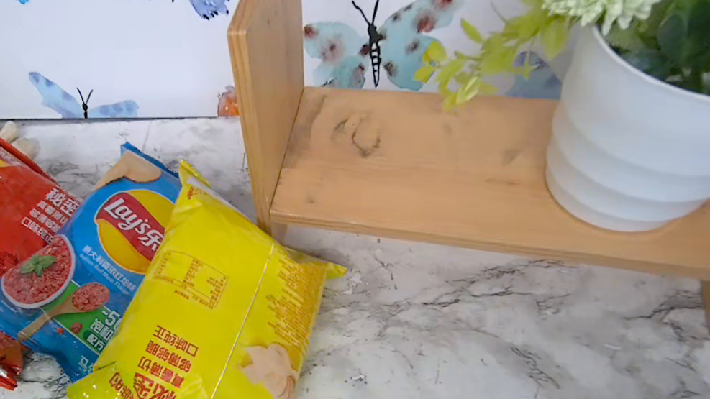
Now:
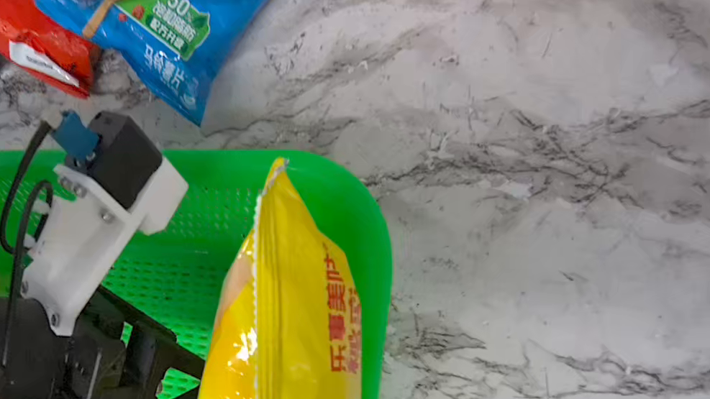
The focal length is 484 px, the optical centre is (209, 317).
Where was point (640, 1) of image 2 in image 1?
[500, 344]
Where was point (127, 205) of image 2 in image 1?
moved
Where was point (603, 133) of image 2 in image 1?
out of view
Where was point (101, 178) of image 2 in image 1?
moved
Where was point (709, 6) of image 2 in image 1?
[552, 354]
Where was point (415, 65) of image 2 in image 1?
[329, 380]
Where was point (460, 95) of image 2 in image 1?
out of view
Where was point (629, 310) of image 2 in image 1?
out of view
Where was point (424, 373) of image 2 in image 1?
out of view
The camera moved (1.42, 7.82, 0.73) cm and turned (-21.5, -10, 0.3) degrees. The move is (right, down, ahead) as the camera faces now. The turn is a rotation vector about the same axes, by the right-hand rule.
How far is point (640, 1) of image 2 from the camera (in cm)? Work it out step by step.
Match in image 1: (500, 344)
Lens distortion: small, but non-square pixels can throw off triangulation
Depth by eye ≈ 32.1 cm
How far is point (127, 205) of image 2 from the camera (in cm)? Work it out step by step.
Match in image 1: it moved, so can't triangulate
Depth by eye ≈ 20.6 cm
